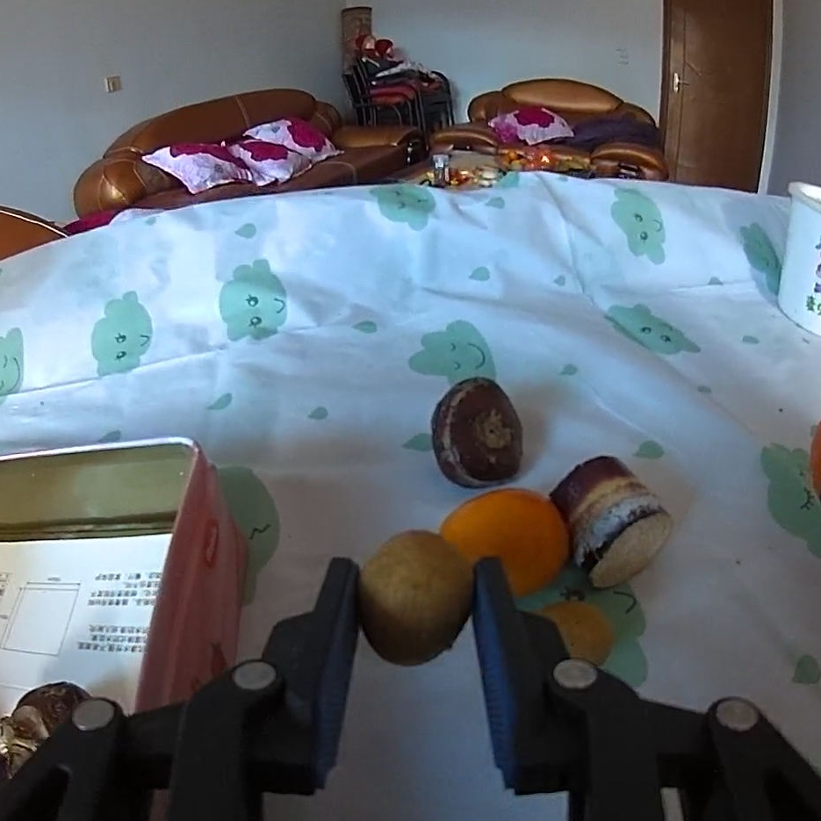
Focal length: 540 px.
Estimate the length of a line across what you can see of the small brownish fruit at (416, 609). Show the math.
Actual size ≈ 2.9 cm
Edge pixels: (416, 529), (416, 666)
Apparent size = 666 - 529 = 137 px
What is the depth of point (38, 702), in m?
0.11
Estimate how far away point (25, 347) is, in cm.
28.8
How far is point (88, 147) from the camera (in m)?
1.99
